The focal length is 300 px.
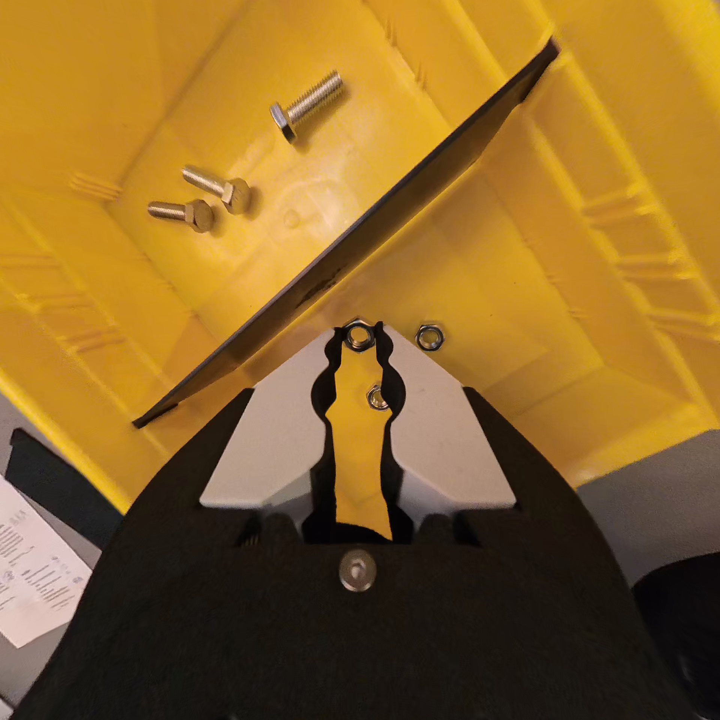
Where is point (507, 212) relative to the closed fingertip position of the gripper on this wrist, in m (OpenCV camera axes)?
(0.076, -0.061, 0.004)

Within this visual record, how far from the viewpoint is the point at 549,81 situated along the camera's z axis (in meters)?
0.086

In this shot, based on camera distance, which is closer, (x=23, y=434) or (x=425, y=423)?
(x=425, y=423)

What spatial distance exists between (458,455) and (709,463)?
21.1 centimetres

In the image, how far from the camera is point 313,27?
148 mm

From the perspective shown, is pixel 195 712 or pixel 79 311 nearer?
pixel 195 712

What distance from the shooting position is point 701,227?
7.8cm

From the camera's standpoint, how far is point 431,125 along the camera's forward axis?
15.2 cm

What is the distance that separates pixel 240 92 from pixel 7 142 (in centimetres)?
10.8

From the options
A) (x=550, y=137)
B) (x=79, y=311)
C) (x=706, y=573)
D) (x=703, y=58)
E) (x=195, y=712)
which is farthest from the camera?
(x=706, y=573)

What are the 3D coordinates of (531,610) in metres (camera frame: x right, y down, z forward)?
(0.025, 0.037, 0.045)

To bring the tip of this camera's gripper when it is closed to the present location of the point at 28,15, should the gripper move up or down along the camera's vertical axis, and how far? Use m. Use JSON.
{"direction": "up", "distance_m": 0.112}

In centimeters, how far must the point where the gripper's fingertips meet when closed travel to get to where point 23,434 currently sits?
36.0

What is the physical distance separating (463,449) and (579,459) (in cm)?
10.4

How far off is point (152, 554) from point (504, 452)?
76mm

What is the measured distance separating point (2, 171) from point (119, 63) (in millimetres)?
76

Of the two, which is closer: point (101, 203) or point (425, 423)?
point (425, 423)

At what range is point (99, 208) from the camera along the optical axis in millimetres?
186

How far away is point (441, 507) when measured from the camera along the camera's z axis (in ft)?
0.207

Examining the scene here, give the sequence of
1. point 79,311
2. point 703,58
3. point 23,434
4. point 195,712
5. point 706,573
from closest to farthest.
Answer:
point 195,712 < point 703,58 < point 79,311 < point 706,573 < point 23,434

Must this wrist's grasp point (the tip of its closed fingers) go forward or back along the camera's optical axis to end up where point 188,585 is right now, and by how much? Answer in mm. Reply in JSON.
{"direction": "back", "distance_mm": 104}

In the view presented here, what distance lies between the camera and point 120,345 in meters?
0.152

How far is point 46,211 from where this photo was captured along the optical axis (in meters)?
0.159

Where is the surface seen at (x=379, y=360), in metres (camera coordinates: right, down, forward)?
(0.008, 0.000, 0.126)

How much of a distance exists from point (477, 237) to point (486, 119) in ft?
0.259

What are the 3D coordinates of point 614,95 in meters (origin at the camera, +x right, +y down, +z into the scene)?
(0.063, -0.065, 0.075)

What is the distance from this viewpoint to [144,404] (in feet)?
0.477
